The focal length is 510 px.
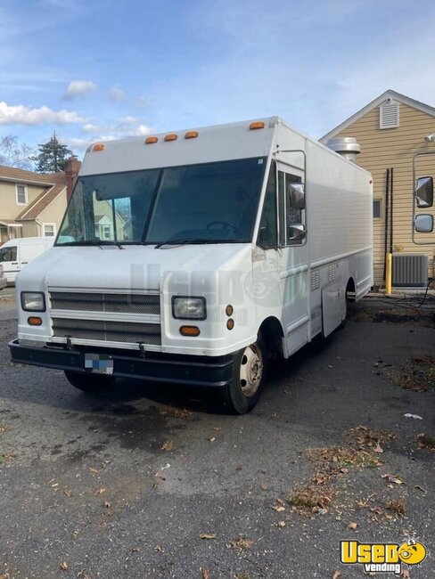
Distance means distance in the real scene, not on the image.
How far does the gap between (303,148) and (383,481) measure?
380 centimetres

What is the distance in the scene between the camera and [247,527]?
321cm

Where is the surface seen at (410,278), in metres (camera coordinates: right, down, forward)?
(5.62, -0.32, 14.73)

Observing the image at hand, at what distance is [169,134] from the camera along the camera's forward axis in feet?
17.7

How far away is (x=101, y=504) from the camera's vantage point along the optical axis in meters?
3.54

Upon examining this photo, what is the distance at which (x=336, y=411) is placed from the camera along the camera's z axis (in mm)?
5148

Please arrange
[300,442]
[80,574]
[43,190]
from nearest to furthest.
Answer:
[80,574]
[300,442]
[43,190]

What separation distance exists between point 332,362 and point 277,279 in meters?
2.46

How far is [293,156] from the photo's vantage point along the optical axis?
18.1 ft

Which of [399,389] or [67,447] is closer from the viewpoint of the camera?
[67,447]

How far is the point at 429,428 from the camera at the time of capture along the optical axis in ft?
15.3

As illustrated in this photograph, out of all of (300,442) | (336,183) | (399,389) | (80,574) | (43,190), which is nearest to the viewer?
(80,574)

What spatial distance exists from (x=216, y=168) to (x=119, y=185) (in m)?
1.13

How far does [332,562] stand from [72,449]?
2.51 meters

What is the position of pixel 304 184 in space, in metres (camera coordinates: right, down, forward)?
(1.02, -1.23, 5.93)

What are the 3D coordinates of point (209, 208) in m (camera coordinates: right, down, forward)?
(-0.07, -0.78, 4.91)

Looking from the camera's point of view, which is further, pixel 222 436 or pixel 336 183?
pixel 336 183

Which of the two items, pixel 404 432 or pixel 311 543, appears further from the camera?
pixel 404 432

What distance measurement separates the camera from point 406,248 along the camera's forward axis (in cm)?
1516

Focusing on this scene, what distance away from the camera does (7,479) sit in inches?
156

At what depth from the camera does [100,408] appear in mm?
5461

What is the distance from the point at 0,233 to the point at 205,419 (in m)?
29.1

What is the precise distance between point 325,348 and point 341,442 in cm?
361
